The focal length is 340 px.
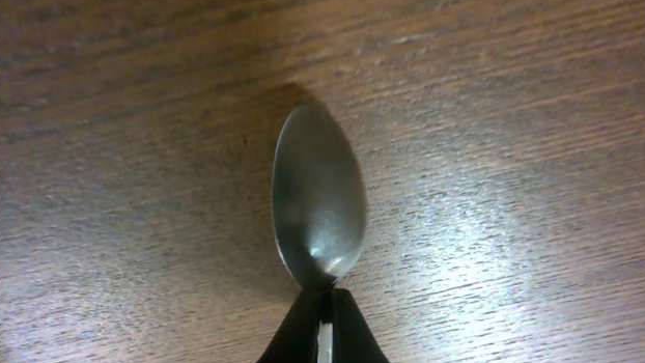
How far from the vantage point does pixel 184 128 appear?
78 millimetres

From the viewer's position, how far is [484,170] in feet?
0.287

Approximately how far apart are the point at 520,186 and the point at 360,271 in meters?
0.050

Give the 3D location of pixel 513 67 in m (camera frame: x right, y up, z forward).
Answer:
(0.044, 0.026, 0.077)

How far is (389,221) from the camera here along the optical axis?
92 mm

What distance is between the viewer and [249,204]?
0.286 feet

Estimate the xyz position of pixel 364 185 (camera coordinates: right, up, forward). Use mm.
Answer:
(11, -1, 87)

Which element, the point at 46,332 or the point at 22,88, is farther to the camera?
the point at 46,332

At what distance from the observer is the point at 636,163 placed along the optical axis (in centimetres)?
9.0

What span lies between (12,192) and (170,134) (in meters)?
0.043

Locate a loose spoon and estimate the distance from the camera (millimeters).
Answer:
[319,206], 84 millimeters

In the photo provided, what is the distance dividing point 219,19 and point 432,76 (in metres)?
0.049

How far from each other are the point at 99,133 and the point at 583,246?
0.135m

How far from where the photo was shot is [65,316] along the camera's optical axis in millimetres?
98

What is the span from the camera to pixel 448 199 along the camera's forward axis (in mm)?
90

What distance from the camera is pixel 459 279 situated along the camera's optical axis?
0.334 ft
